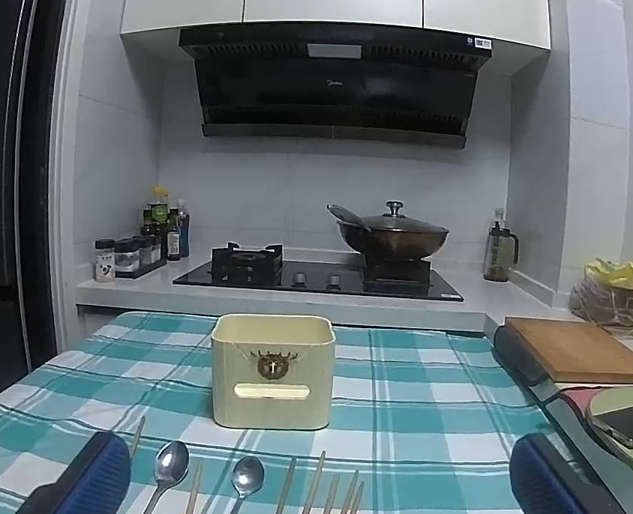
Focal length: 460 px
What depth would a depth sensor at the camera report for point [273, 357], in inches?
Around 22.7 inches.
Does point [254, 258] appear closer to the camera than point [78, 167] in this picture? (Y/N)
N.
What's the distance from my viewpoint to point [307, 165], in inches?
Around 63.5 inches.
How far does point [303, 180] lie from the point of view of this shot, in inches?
Around 63.9 inches.
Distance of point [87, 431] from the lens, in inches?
Around 20.9 inches.
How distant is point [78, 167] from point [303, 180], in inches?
Around 31.0 inches.
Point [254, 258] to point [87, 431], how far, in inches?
Around 33.2 inches.
